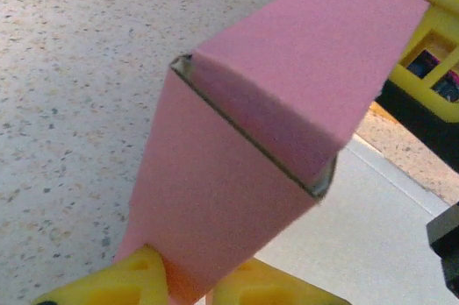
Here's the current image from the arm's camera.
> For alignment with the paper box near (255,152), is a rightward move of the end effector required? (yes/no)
Yes
